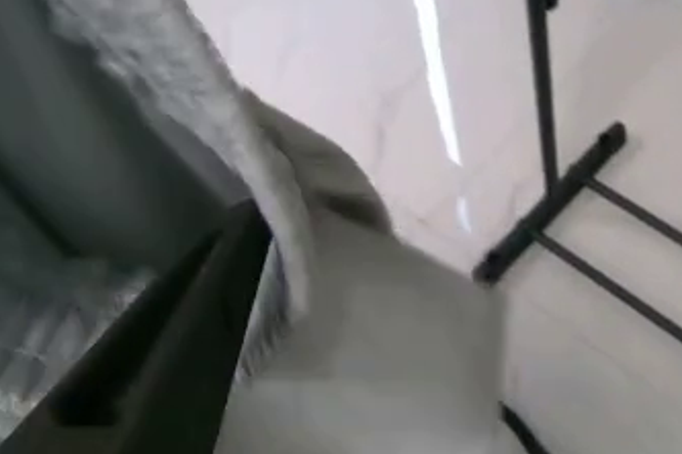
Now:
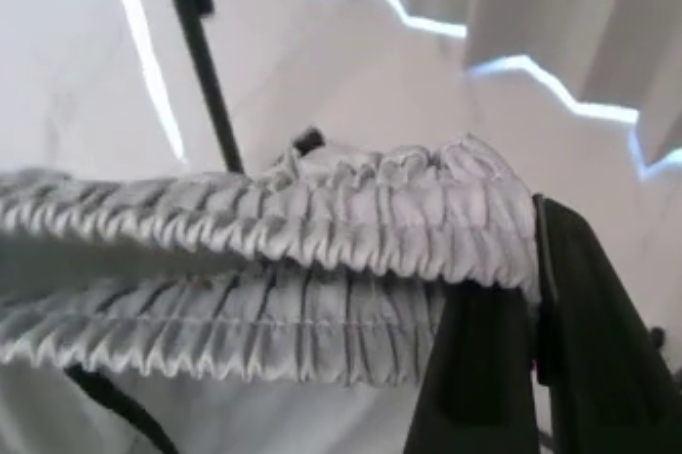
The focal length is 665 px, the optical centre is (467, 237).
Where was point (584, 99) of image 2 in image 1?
out of view
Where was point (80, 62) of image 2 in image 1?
[401, 65]
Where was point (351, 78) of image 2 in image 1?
[652, 72]
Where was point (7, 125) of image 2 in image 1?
[343, 123]
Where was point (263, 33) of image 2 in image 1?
[563, 31]
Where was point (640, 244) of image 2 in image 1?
out of view
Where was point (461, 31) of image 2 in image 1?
out of view
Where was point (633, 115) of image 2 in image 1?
out of view
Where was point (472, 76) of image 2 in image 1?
out of view
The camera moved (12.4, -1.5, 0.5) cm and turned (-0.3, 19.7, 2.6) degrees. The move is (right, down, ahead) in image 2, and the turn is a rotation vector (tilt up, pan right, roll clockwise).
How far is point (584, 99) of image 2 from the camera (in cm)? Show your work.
In image 1: out of view, so can't triangulate
Estimated depth ~ 135.5 cm
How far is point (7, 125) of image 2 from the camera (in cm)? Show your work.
In image 1: (343, 123)
Lens distortion: too large to triangulate
Estimated depth ~ 118.0 cm
